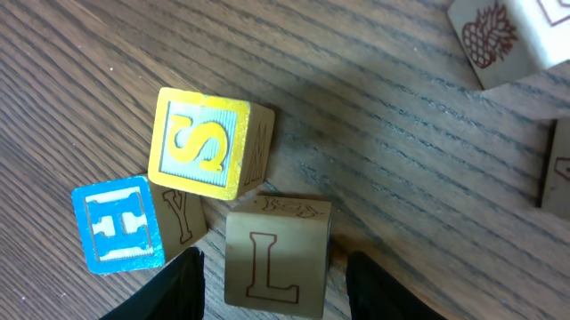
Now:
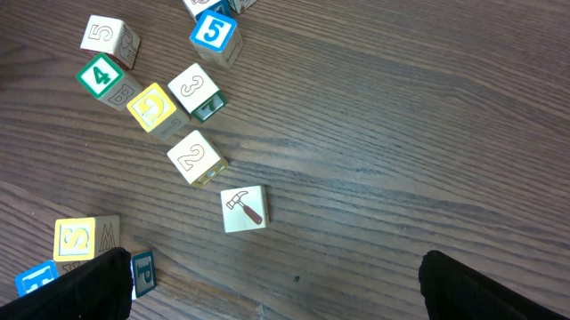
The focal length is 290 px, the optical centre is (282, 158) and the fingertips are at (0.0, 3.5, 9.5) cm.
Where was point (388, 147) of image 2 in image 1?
out of view
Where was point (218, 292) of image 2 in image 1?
out of view
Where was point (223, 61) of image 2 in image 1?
out of view
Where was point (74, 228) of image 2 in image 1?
[199, 116]
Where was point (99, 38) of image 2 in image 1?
out of view
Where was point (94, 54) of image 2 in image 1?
out of view
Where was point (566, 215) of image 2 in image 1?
out of view
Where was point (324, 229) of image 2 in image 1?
out of view
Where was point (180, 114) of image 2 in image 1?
out of view
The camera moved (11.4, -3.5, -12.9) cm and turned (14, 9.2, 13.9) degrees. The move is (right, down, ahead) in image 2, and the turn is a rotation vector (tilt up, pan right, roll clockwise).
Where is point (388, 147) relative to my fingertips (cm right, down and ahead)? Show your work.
Match in image 1: out of view, so can't triangulate
Estimated depth ≈ 24.0 cm
Right of the camera = (x − centre x) × depth ÷ focal length = (388 − 282) × 24.0 ÷ 290 = 8.8 cm
Down from the camera = (y − centre y) × depth ÷ focal length = (147 − 158) × 24.0 ÷ 290 = -0.9 cm
From the fingertips = (right, down, depth) − fingertips = (8.8, -0.9, 24.0) − (0.0, 3.5, 9.5) = (8.8, -4.4, 14.5) cm
Would closing now pinch that exact spot? no
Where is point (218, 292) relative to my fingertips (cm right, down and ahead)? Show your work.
Match in image 1: out of view, so can't triangulate
Estimated depth ≈ 22.7 cm
Right of the camera = (x − centre x) × depth ÷ focal length = (218 − 282) × 22.7 ÷ 290 = -5.0 cm
Down from the camera = (y − centre y) × depth ÷ focal length = (292 − 158) × 22.7 ÷ 290 = 10.5 cm
From the fingertips = (right, down, depth) − fingertips = (-5.0, 10.5, 22.7) − (0.0, 3.5, 9.5) = (-5.0, 7.0, 13.2) cm
Would closing now pinch that exact spot? no
